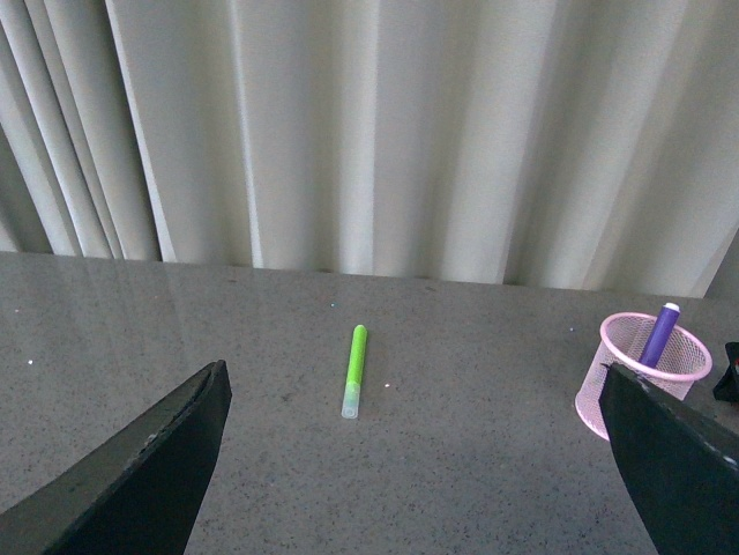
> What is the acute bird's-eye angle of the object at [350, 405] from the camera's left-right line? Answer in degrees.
87
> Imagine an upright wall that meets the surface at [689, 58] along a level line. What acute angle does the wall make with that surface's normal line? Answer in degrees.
84
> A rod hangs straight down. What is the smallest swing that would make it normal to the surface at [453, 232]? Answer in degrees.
86
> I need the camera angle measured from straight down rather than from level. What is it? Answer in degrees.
60
